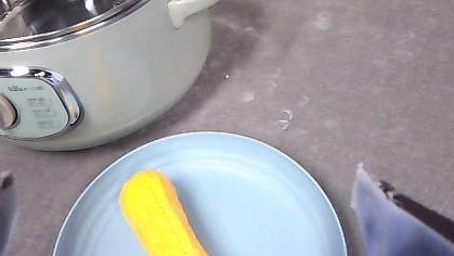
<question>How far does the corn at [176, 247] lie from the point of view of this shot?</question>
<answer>Roughly 12.9 inches</answer>
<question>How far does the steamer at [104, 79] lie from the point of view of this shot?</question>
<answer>Roughly 14.1 inches</answer>
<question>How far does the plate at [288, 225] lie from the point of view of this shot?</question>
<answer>Roughly 14.1 inches</answer>
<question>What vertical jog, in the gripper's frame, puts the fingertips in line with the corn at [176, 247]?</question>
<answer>Down: 5.6 inches</answer>
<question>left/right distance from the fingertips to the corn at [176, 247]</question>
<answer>Left: 0.3 inches</answer>
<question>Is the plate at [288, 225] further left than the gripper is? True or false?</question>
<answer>False</answer>
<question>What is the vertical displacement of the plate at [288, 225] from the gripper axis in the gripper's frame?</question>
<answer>Down: 5.8 inches</answer>
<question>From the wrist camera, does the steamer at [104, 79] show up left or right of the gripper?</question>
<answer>Left</answer>
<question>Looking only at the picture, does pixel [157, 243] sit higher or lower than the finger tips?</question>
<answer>Lower</answer>
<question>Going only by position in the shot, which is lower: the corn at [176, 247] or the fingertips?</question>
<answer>The corn at [176, 247]</answer>
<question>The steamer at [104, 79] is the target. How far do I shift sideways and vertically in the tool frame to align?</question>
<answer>Left: 2.4 inches, down: 1.9 inches</answer>
